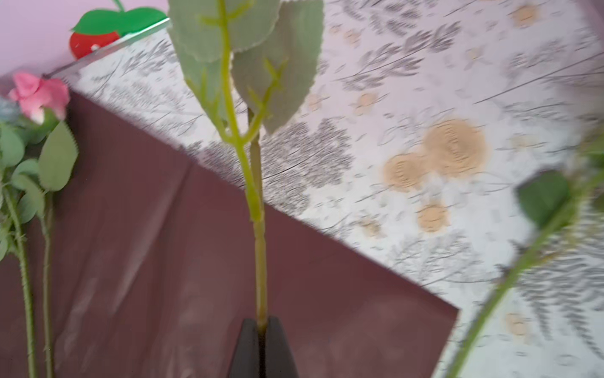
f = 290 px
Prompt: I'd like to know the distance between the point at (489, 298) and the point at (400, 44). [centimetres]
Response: 20.3 centimetres.

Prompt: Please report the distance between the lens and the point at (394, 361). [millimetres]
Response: 228 millimetres.

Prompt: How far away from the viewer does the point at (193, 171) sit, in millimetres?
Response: 275 millimetres.

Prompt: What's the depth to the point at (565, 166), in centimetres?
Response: 23.4 centimetres.

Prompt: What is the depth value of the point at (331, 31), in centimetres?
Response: 28.0 centimetres.

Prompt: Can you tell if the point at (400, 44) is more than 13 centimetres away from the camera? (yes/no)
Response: Yes.

